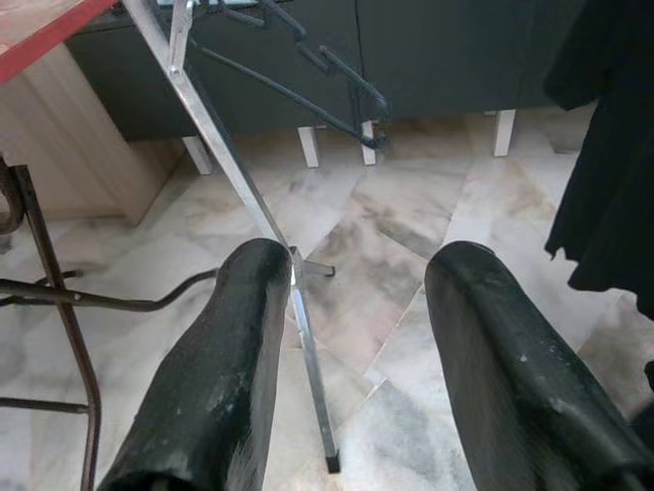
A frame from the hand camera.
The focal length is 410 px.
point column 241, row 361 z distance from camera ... 2.5 inches
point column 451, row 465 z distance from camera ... 28.5 inches
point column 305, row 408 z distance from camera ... 32.7 inches
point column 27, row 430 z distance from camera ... 35.3 inches
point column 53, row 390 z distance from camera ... 37.5 inches
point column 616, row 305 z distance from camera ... 34.5 inches
